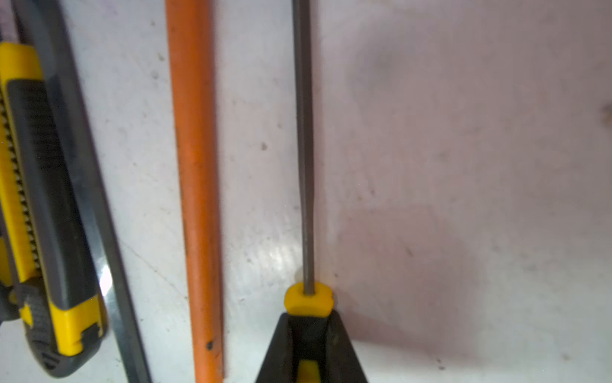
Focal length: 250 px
(1) am i right that the spot at pixel (498, 298) is further from camera than the spot at pixel (139, 307)
Write 1 for yes and 0 for no.
Solution: 0
(2) Determine whether the spot at pixel (34, 126) is located at a distance greater than 5 cm from the camera. Write 1 for yes and 0 for no.
Solution: 1
(3) How far does the spot at pixel (225, 75) lie from the point of view of this shot? (Unit: centimeters) Just the number.
Solution: 7.9
(4) Give the depth of the spot at pixel (185, 30) relative to the camera. (Unit: centimeters) Just the number.
Solution: 6.9
(5) what is distance of the spot at pixel (341, 191) to the camera
(Unit: centimeters) Just the number.
Solution: 8.1
(6) Are the camera and the spot at pixel (315, 307) less than 10 cm apart? Write 1 for yes and 0 for no.
Solution: 1
(7) Quick check: how far is the spot at pixel (498, 298) from the spot at pixel (315, 307)? (Unit: centimeters) Just the number.
Solution: 5.8
